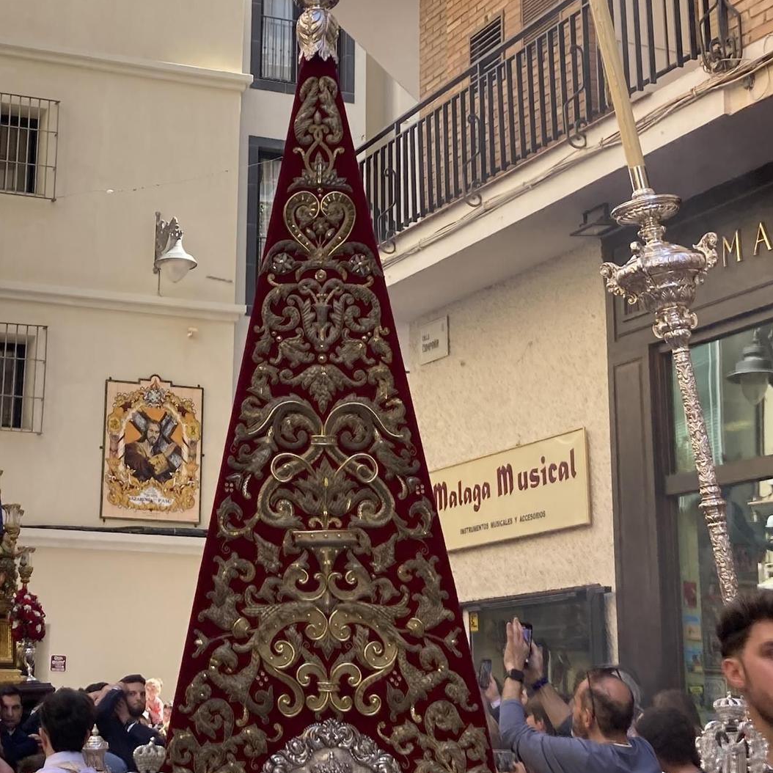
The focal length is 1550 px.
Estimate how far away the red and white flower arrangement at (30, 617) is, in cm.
711.3
